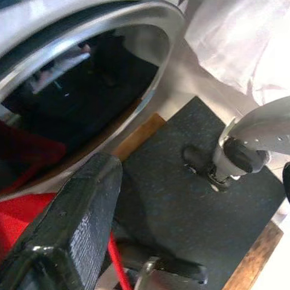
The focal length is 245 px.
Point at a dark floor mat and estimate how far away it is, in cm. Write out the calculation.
Location: (184, 242)
Edge pixels: (139, 148), (259, 234)
Apparent size = √((259 − 139)² + (234 − 148)²) = 148 px
Physical size ≈ 47.3 cm
Distance from the camera = focal length × physical size / apparent size = 245 × 47.3 / 148 = 78.3 cm
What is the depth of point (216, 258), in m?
0.730
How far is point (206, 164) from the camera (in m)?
0.762
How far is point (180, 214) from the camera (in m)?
0.737
